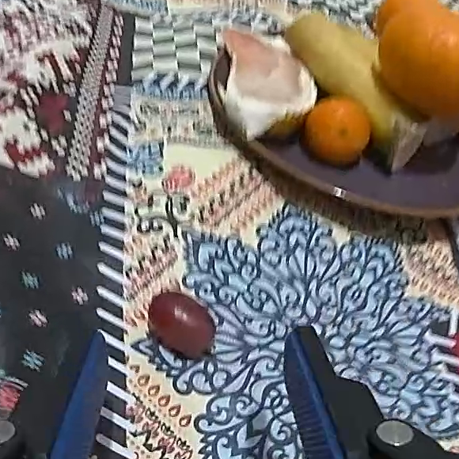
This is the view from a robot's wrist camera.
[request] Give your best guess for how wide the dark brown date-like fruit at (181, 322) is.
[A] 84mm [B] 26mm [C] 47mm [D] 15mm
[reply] B
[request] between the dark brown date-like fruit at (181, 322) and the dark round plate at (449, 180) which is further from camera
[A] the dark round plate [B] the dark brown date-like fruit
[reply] A
